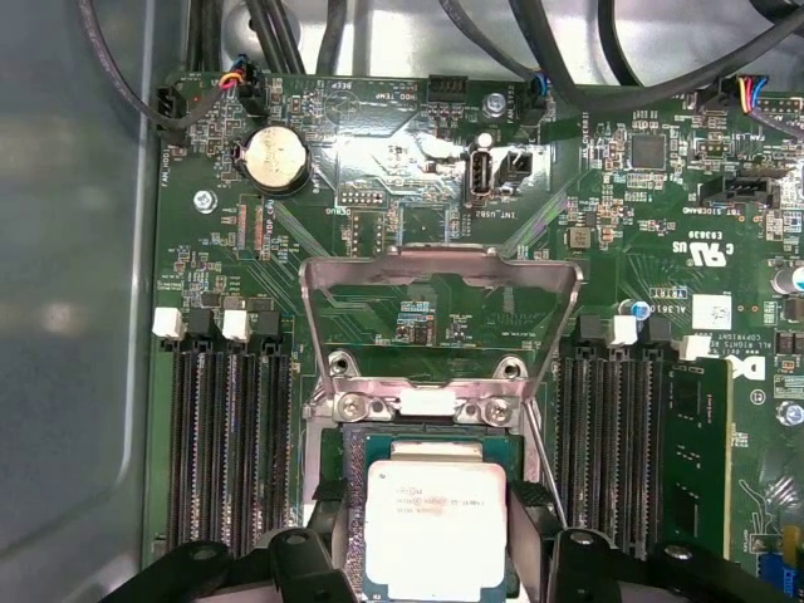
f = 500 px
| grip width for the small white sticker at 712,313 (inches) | 0.5 |
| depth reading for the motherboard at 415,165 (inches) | 6.6 |
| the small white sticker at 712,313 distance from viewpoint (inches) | 6.5 |
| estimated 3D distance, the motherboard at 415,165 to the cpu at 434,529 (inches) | 4.5 |
